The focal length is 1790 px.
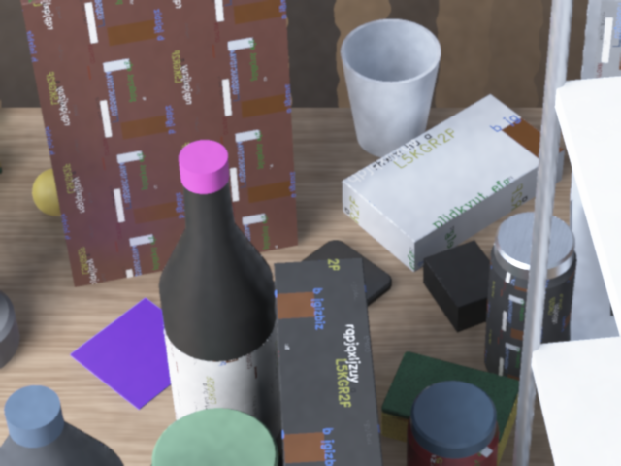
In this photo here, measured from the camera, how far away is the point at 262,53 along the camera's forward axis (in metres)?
1.30

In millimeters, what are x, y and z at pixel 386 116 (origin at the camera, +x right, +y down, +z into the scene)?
(63, -96, 1483)

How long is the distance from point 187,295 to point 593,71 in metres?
0.42

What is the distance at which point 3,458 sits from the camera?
3.199 ft

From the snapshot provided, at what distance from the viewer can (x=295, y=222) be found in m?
1.44

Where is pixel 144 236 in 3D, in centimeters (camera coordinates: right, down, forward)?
(-13.1, 0.3, 141.0)

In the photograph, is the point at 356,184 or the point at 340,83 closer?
the point at 356,184

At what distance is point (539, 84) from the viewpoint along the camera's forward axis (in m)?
1.87

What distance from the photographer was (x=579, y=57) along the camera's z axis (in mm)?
1844

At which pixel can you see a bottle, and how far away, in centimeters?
(219, 302), 114.8 centimeters

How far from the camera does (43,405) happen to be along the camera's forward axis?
0.95 meters

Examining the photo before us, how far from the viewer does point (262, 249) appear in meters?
1.45

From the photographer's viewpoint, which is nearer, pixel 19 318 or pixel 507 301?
pixel 507 301

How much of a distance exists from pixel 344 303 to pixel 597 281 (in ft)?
1.15

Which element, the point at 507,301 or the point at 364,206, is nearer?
the point at 507,301

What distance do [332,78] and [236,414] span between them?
76.4cm

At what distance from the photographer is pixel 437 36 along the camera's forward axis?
183.0 cm

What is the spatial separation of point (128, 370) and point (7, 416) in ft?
1.38
